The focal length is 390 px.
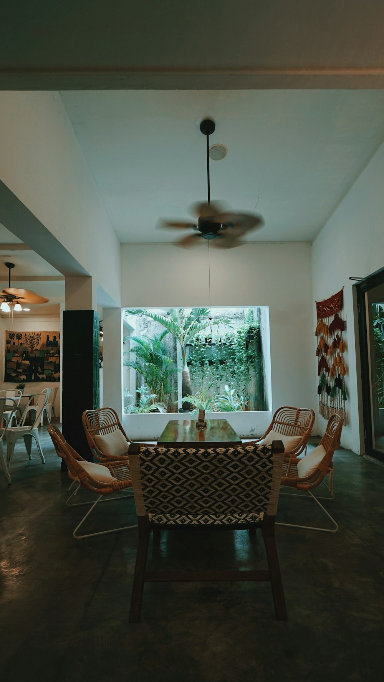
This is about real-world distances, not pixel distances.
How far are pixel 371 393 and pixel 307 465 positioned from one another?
8.25 feet

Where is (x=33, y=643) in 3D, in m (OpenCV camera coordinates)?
(-0.72, 1.38, 1.79)

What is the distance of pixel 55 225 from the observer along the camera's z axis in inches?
145

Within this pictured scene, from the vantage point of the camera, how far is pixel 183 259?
7266 millimetres

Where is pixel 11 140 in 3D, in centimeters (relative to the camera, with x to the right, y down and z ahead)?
(-125, -139, 273)

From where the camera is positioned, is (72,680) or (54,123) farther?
(54,123)

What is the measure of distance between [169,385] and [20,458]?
10.2 feet

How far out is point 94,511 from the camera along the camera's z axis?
11.4 feet

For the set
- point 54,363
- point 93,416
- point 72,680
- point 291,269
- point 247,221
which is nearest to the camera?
point 72,680

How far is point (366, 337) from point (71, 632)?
15.4ft

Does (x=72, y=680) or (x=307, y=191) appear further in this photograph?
(x=307, y=191)

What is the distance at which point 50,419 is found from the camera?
32.6 ft

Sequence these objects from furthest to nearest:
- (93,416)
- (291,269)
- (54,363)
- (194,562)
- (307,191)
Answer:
(54,363)
(291,269)
(307,191)
(93,416)
(194,562)

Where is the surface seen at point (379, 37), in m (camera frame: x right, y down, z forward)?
(0.74, -1.19, 1.54)

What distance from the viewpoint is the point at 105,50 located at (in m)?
1.58

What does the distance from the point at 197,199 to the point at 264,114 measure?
1987 millimetres

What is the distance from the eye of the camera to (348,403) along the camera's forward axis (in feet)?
18.6

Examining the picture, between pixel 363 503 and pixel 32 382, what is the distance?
9133 millimetres

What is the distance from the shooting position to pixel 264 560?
2.51 metres

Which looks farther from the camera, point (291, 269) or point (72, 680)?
point (291, 269)

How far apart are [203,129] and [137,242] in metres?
3.45

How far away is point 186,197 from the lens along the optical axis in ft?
18.8

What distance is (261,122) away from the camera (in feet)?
13.4
